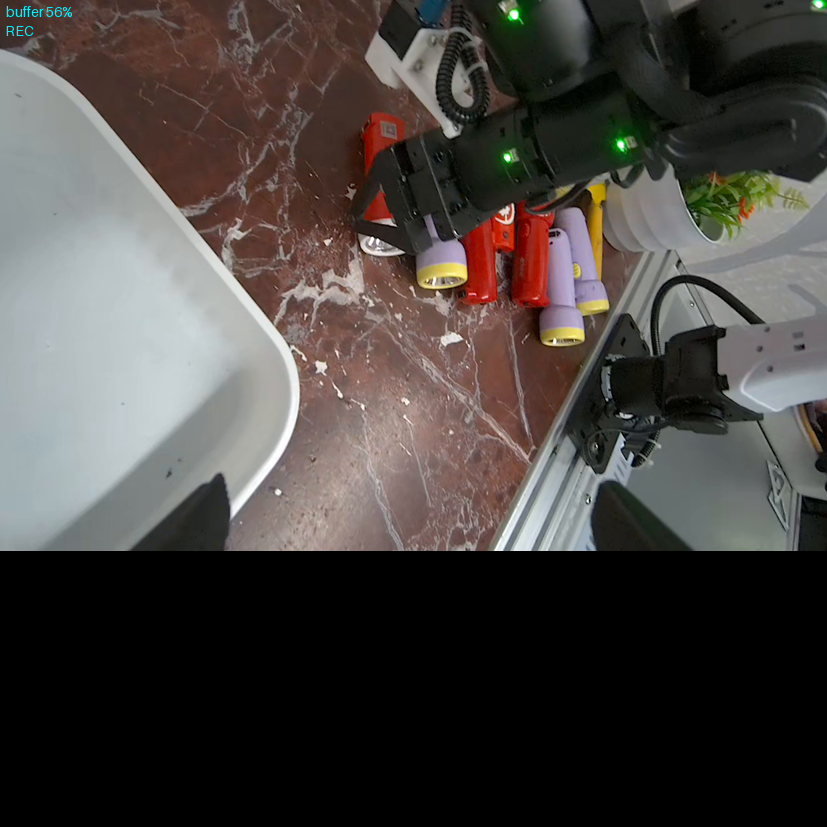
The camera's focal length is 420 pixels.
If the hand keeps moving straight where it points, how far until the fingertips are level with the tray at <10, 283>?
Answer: 13.8 cm
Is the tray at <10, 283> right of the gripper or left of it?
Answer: Left
